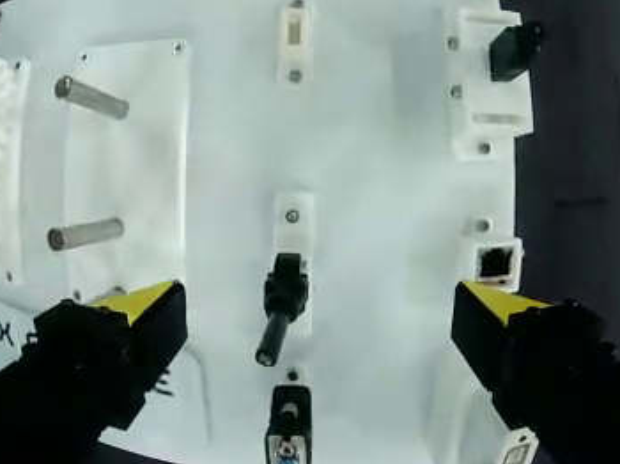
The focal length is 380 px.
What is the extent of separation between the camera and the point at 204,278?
153 mm

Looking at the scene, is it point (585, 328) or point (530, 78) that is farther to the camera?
point (530, 78)

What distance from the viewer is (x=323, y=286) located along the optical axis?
15.2 centimetres

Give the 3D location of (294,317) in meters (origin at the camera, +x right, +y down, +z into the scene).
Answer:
(-0.005, 0.027, 0.114)

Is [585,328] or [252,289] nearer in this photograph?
[585,328]

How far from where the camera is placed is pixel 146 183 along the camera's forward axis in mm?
144

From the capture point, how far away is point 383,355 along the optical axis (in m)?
0.156

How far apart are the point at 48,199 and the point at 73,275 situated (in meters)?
0.039

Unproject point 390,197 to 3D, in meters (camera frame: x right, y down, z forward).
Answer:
(0.032, -0.013, 0.146)

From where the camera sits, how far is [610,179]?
14.9cm

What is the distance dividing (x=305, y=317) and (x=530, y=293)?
0.106m

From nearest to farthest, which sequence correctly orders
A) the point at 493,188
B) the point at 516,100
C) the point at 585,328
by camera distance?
the point at 585,328 → the point at 516,100 → the point at 493,188

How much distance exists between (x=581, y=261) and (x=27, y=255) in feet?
0.928

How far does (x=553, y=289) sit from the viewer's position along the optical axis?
15.7 centimetres

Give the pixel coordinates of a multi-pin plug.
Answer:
(289, 431)

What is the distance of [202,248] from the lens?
15.1 centimetres

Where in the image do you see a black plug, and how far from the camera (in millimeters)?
[280, 289], 114 millimeters

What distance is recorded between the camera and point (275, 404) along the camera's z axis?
0.450 ft

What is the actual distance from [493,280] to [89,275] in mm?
169
